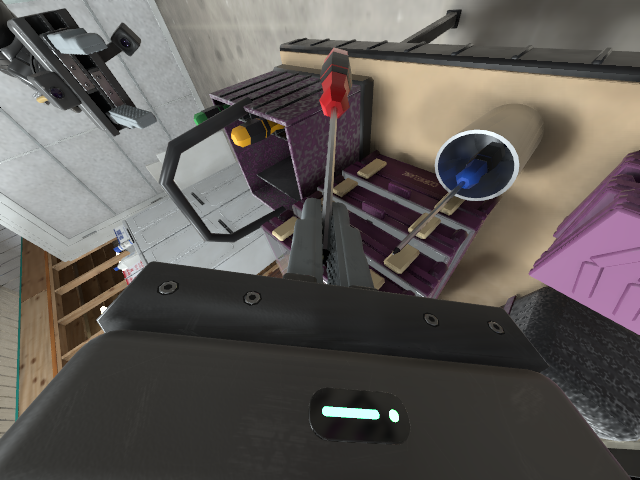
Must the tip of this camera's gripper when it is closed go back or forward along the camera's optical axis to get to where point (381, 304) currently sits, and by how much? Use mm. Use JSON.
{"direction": "back", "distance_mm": 86}

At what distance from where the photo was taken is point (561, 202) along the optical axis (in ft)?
1.015

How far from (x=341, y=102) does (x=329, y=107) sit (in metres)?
0.011

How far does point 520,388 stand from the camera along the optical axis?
0.052 metres

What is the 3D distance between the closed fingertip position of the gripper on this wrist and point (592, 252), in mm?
257

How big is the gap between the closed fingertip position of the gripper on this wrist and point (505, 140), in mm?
223

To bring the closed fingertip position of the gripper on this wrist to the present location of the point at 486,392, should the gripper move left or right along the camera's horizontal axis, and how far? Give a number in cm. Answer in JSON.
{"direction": "right", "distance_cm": 3.4}

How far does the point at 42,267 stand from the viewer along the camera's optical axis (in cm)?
328.2

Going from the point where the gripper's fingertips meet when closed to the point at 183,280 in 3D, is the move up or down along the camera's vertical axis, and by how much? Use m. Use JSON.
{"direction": "down", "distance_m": 0.028}

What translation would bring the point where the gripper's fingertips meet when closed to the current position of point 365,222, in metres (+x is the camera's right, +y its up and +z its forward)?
(0.069, 0.010, 0.204)

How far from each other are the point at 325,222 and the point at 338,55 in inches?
7.80

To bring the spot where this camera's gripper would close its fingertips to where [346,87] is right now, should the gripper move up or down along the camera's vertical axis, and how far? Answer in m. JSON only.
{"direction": "up", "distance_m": 0.124}

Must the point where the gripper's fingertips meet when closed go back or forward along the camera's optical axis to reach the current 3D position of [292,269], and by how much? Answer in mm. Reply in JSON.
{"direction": "back", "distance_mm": 64}

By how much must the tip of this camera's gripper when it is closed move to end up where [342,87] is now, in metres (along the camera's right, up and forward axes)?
(0.017, 0.116, 0.046)

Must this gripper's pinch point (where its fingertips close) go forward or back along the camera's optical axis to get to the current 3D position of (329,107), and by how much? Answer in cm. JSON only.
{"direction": "forward", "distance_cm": 4.4}

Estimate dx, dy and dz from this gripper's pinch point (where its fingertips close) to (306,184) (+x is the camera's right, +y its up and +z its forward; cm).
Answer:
(-2.7, 8.5, 26.5)

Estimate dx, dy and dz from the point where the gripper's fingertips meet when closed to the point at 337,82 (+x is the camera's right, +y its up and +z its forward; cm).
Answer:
(1.3, 12.4, 5.1)

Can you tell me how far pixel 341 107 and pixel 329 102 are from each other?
0.011m

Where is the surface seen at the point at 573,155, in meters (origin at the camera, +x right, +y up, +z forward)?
(0.309, 0.103, 0.275)

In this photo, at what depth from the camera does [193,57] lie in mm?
2582
